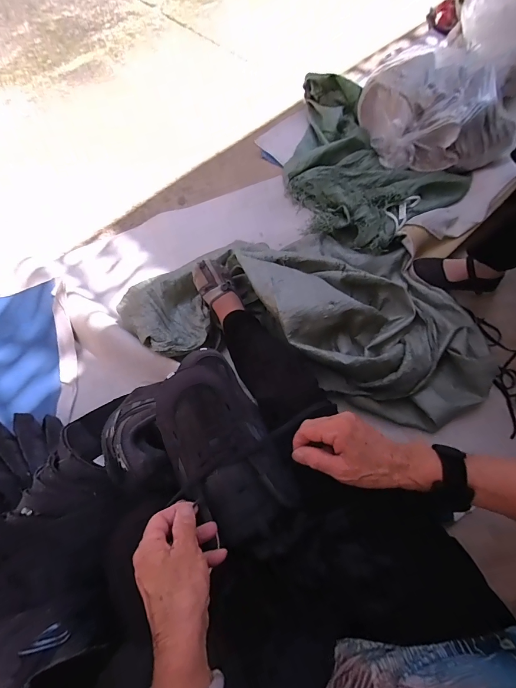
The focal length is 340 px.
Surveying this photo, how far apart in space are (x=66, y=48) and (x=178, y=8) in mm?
571

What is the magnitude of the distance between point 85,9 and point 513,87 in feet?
6.09

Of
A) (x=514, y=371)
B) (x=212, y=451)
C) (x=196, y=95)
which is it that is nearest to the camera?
(x=212, y=451)

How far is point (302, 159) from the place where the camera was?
1093mm

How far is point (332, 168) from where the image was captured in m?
1.08

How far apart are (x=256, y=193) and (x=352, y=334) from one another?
0.58m

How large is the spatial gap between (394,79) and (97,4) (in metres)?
1.50

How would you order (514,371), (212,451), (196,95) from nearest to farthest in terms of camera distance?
(212,451)
(514,371)
(196,95)

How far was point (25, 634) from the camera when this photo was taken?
1.220 ft

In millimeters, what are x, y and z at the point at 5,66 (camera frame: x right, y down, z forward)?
(-1019, -1116, 1346)

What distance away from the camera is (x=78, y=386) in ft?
2.64

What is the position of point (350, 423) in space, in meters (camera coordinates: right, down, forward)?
(0.097, 0.084, 0.354)

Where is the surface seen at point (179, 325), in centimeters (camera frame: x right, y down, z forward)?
(-19.1, -4.5, 81.4)

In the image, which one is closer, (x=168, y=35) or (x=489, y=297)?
(x=489, y=297)

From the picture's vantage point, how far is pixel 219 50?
1.45m

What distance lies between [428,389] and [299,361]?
309 millimetres

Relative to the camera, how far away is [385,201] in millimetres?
981

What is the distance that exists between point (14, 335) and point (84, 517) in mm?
610

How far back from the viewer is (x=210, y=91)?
1.42 metres

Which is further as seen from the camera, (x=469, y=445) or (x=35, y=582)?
(x=469, y=445)

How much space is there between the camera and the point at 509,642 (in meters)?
0.34

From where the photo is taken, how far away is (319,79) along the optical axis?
46.30 inches
